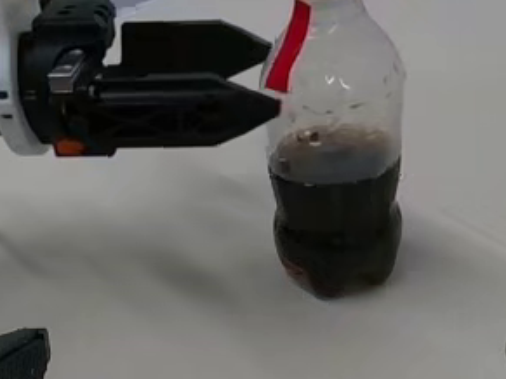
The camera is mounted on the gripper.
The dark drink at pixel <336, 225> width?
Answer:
58 millimetres
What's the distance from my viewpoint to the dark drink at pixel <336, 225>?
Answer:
311 millimetres from the camera.
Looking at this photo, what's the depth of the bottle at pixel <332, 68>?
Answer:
It's about 275 millimetres away.
